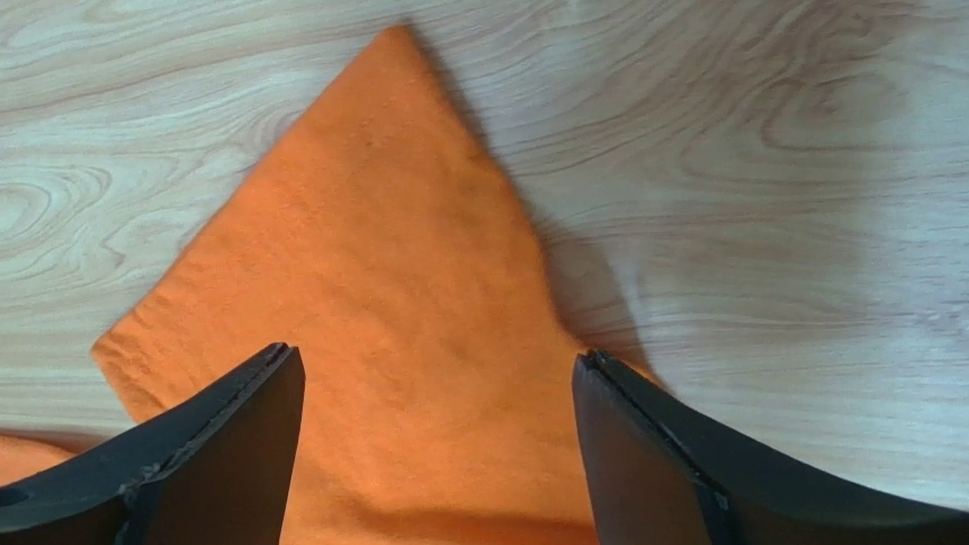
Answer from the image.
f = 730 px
From the jaws, how far left or right is the orange cloth at (x=362, y=259)? Answer in cm.

1.9 cm to the left

What's the range from the camera to the orange cloth at (x=362, y=259)?
[A] 9.4 cm [B] 19.0 cm

[B] 19.0 cm

